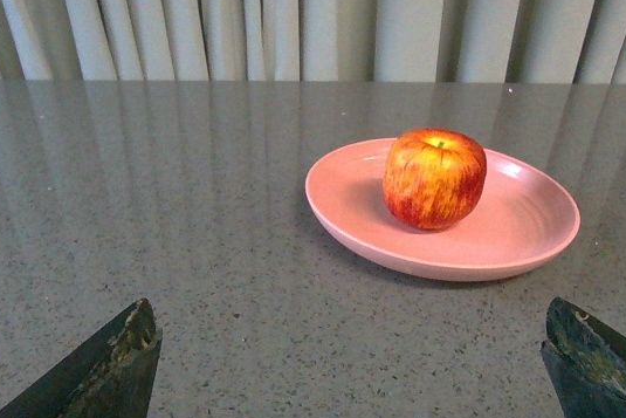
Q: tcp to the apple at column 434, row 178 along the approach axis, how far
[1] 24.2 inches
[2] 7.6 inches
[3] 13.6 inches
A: 2
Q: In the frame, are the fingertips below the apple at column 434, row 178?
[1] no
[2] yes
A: 2
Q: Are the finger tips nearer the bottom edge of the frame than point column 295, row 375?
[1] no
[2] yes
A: 1
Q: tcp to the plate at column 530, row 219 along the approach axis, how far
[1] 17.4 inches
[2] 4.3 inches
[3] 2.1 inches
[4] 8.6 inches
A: 4
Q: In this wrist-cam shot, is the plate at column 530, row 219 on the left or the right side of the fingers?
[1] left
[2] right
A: 2
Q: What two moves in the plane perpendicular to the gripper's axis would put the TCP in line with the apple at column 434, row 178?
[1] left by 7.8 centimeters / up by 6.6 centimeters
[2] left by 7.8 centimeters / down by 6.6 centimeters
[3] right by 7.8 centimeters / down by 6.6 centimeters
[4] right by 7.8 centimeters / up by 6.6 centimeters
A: 3
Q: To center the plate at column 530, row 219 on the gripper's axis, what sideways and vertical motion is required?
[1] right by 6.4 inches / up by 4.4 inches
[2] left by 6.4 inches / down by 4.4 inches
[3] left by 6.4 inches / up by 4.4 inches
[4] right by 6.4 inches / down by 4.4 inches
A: 4
